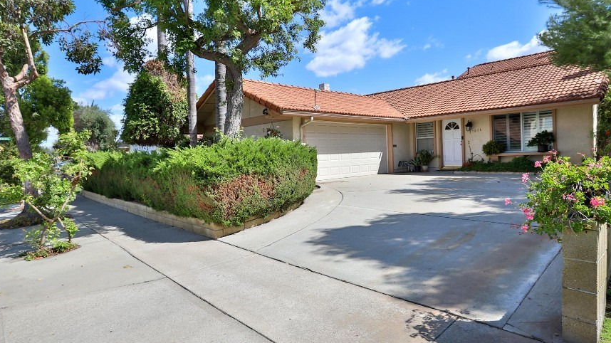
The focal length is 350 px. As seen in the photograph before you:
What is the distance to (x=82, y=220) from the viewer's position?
9686mm

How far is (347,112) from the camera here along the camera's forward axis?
13994mm

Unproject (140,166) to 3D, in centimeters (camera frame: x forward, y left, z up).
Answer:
(882, 416, 13)

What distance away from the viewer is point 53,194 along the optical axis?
6332 mm

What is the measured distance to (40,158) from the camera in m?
6.34

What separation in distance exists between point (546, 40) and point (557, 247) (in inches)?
223

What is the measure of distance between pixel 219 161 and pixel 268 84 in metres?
9.57

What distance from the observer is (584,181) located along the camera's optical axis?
267 cm

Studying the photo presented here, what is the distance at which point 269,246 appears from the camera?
5.97 meters

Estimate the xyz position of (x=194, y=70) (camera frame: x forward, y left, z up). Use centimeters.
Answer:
(1120, 359, 328)

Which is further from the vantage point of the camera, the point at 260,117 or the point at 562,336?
the point at 260,117

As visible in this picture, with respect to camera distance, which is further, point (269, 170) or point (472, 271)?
point (269, 170)

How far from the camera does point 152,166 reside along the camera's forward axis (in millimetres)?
8171

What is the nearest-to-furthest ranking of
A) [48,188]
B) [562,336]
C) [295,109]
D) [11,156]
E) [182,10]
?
[562,336], [48,188], [182,10], [295,109], [11,156]

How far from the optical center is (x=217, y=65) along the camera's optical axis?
1059 cm

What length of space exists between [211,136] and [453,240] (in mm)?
11500

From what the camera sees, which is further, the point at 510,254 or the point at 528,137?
the point at 528,137

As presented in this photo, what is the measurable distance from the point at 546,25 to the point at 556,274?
660 centimetres

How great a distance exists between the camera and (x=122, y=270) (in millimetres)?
5273

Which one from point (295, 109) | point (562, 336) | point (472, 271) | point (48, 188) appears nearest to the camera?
point (562, 336)

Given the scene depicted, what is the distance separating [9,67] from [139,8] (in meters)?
5.75

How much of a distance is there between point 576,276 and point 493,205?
5.00 meters

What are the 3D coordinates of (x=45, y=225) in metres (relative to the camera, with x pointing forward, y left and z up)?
(6.29, 4.66, -0.96)
